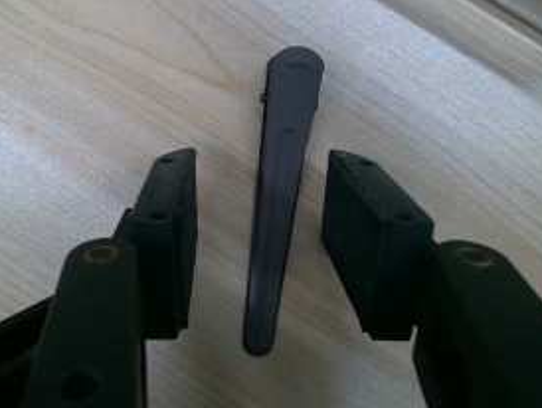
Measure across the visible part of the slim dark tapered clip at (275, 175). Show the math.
Actual size ≈ 7.8 cm
Edges: (244, 344), (299, 48)
Size in the image = √((299 - 244)² + (344 - 48)²) = 301 px
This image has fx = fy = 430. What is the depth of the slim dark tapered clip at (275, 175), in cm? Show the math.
Depth = focal length · actual size / size in the image = 430 · 7.8 / 301 = 11.1 cm
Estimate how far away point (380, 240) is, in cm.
7.2
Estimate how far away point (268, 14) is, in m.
0.114
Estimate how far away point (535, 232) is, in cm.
11.2
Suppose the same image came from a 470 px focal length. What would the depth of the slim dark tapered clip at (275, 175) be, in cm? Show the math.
Depth = focal length · actual size / size in the image = 470 · 7.8 / 301 = 12.2 cm
